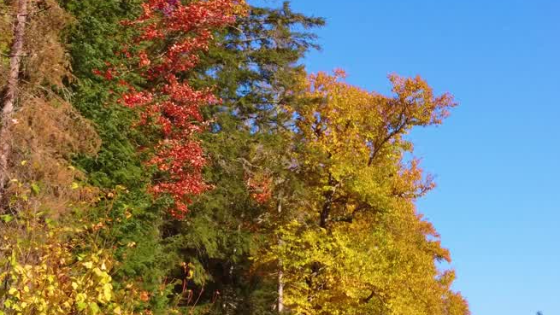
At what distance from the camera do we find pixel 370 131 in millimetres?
24263

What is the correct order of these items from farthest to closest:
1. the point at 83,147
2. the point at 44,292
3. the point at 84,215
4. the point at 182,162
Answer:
the point at 182,162 → the point at 83,147 → the point at 84,215 → the point at 44,292

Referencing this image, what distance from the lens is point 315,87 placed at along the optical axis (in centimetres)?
2524

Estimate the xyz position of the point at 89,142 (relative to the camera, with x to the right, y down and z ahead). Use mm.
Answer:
(-4416, -358, 15318)

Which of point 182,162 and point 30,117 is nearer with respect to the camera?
point 30,117

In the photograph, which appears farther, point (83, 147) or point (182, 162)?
point (182, 162)

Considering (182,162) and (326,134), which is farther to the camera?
(326,134)

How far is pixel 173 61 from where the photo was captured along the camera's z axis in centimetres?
2183

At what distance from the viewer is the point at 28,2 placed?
15336 millimetres

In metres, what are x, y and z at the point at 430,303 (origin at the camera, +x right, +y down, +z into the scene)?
(6.43, 6.32, 29.91)

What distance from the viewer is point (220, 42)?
88.0 ft

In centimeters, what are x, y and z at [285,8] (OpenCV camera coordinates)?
(21, -648, 2971)

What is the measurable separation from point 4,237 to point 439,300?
33.0 meters

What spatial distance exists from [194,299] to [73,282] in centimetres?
1727

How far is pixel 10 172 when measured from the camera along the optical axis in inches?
531

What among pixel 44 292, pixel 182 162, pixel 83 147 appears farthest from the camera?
pixel 182 162

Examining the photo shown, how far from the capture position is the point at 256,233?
25098mm

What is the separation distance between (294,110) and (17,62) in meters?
14.4

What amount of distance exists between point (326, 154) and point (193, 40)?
6231mm

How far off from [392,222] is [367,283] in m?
3.10

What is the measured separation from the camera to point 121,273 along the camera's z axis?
1454 centimetres

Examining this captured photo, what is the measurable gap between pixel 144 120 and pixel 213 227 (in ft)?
17.3

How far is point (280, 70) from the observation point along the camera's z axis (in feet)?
92.3
